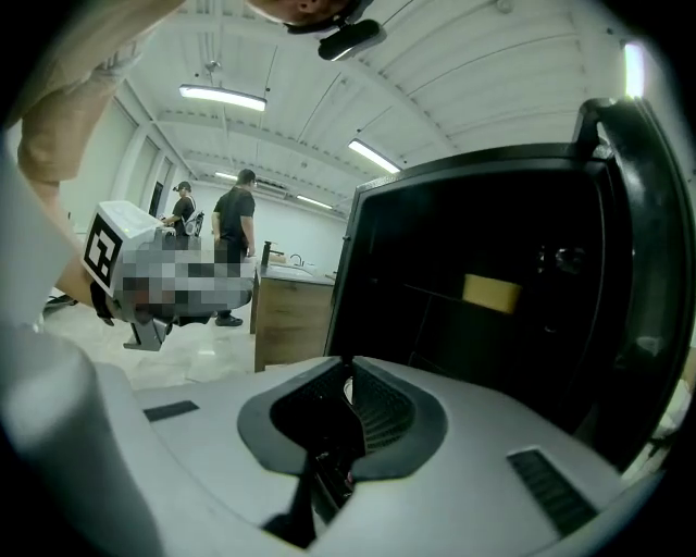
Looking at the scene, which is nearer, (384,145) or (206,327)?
(206,327)

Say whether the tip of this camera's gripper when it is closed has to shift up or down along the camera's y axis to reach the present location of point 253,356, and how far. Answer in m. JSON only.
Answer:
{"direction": "down", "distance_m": 0.649}

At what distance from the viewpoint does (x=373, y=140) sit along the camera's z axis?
7.816 feet

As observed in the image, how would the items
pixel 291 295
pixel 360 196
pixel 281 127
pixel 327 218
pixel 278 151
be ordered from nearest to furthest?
pixel 360 196 < pixel 291 295 < pixel 281 127 < pixel 278 151 < pixel 327 218

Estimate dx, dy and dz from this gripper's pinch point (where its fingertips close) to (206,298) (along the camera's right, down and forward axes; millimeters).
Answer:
(-139, -28, 28)

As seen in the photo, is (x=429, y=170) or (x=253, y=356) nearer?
(x=429, y=170)

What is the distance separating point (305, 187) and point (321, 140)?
2225mm

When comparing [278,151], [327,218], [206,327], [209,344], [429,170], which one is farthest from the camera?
[327,218]

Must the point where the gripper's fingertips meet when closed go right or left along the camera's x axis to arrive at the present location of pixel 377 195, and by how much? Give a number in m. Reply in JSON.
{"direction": "right", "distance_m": 0.057}

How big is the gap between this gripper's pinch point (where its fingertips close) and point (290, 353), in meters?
1.082

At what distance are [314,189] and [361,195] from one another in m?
5.288

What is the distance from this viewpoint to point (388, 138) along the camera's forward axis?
2239mm

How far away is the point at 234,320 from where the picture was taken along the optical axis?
1592 millimetres

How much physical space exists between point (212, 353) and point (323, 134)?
351.4 cm

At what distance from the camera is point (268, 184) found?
4630mm

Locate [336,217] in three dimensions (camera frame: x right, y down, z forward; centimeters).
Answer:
(-44.8, -194.3, 539.0)

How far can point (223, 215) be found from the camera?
141.5 centimetres

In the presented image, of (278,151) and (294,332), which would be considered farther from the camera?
(278,151)

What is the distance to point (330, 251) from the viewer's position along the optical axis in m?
5.534

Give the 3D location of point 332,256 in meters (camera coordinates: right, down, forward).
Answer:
(-0.600, -0.621, 5.563)

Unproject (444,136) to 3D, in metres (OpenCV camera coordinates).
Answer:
(1.371, -2.004, 1.775)

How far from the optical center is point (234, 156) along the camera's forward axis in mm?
3251

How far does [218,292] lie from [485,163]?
322mm

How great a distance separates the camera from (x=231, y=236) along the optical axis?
57.16 inches

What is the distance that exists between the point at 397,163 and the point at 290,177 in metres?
3.222

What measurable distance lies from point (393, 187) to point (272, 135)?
369.8cm

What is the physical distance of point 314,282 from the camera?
1.017 meters
